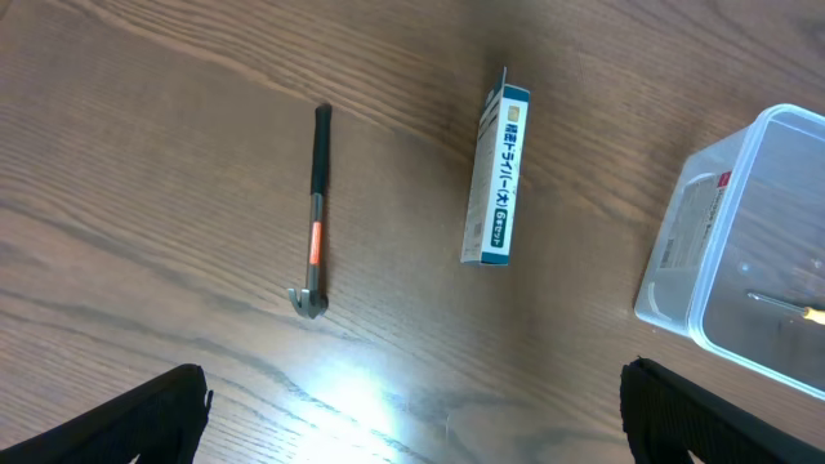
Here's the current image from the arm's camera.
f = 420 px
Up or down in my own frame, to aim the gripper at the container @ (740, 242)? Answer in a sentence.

You'd move down.

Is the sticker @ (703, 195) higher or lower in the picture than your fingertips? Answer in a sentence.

The sticker @ (703, 195) is higher in the picture.

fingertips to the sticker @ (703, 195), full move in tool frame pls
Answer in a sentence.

Go 9.2 inches to the right, 1.9 inches down and 9.7 inches forward.

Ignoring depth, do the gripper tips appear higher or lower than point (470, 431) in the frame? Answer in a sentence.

In the frame, the gripper tips appear higher than point (470, 431).

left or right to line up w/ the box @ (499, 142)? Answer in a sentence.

It's right for the box @ (499, 142).

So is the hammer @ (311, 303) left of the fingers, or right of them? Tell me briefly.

Left for the hammer @ (311, 303).

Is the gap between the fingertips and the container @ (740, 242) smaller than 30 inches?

yes

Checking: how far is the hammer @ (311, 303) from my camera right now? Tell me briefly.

Close to 12.6 inches.

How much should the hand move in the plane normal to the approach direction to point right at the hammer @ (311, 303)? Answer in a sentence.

To center the hammer @ (311, 303) on the tool axis, the gripper moves 3.1 inches to the left and 4.6 inches down.

